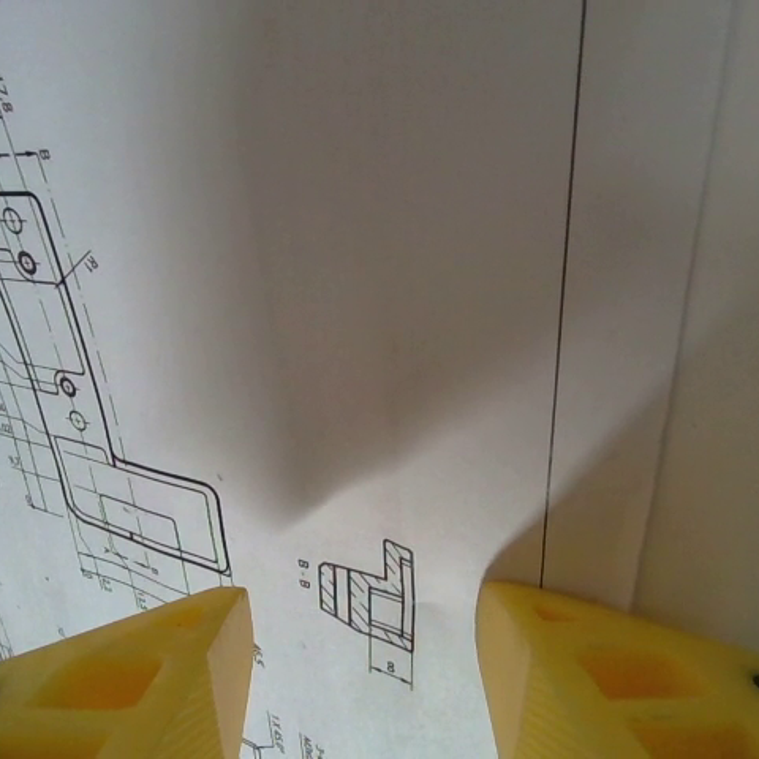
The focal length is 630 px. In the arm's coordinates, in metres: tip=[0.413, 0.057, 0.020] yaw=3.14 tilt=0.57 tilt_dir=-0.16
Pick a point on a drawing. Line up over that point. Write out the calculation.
Drawing: pixel (375, 604)
Where the gripper would land: (386, 592)
Gap right in the image ≈ -0.002 m
Gap up in the image ≈ -0.003 m
Image right, in the arm's axes = (cos(yaw), sin(yaw)) = (cos(3.14), sin(3.14)) = (-1.000, 0.002)
Image up, in the arm's axes = (-sin(yaw), cos(yaw)) = (-0.002, -1.000)
Move = gap right × image right + gap up × image up = -0.002 × (-1.000, 0.002) + (-0.003) × (-0.002, -1.000) = (0.002, 0.003) m
Target = tip + move = (0.413, 0.057) + (0.002, 0.003) = (0.415, 0.060) m
Distance to move = √(0.002² + 0.003²) = 0.004 m
Lined up before the move (within 0.02 m)? 0.004 < 0.02, so yes
